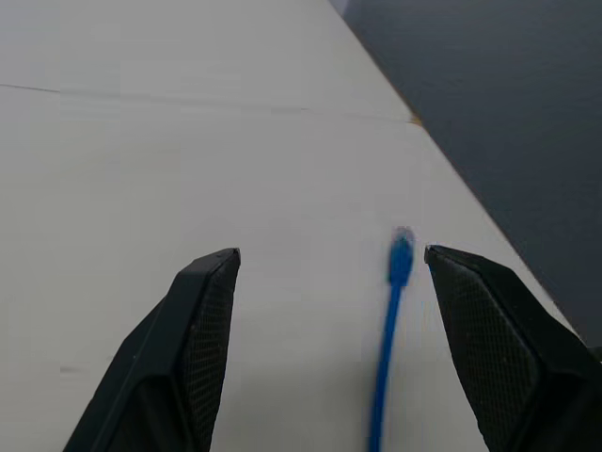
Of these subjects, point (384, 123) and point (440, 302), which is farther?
point (384, 123)

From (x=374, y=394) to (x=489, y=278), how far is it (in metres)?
0.103

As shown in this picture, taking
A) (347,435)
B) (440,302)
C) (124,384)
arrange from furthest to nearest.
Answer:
(347,435), (440,302), (124,384)

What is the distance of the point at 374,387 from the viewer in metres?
0.159

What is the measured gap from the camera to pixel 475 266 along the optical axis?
7.9 cm

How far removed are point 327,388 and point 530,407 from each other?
0.342 feet

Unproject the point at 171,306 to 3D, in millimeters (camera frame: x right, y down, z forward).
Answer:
(-23, 15, 69)

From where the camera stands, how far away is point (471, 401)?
0.077 metres

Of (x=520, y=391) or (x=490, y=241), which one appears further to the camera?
(x=490, y=241)

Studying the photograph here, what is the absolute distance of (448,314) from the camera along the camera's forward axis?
92 mm

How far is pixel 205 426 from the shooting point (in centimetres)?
7.0

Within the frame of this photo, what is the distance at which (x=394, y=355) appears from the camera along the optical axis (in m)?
0.172

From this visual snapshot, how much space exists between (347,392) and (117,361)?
116 mm

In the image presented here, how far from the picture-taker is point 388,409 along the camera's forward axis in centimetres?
15.4

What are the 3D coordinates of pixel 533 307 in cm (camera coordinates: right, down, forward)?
(4.4, 1.5, 6.7)

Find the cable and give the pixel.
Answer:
(390, 311)

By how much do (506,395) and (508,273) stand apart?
0.078 feet

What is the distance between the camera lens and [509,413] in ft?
0.211
